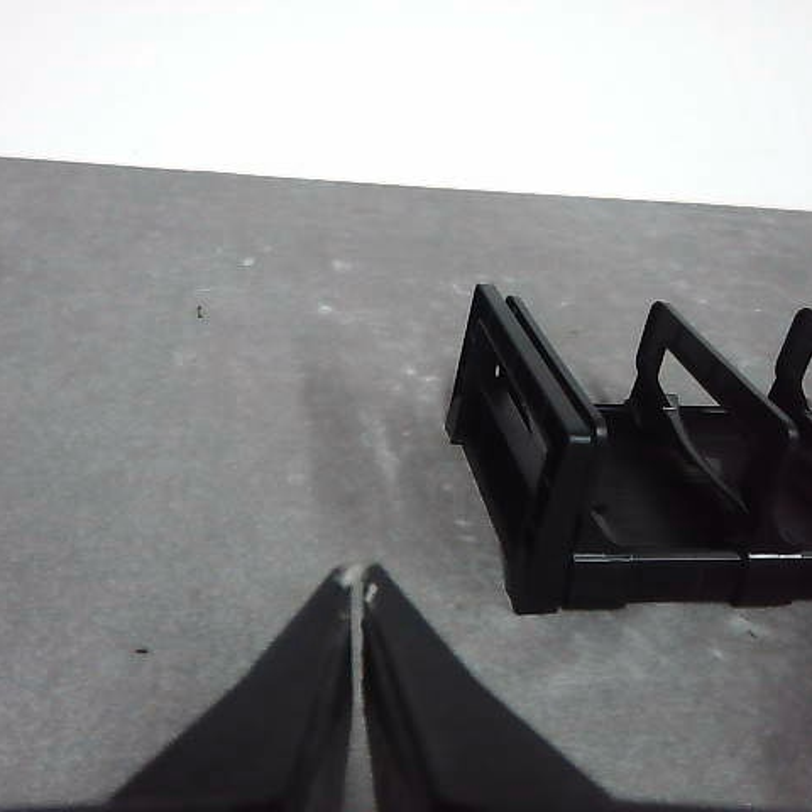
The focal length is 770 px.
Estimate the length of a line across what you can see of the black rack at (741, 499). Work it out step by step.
Real size ≈ 12.8 cm
Edge pixels: (666, 305), (666, 599)
Apparent size = 599 - 305 = 294 px
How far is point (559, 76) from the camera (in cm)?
67.4
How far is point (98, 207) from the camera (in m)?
0.592
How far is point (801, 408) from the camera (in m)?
0.373
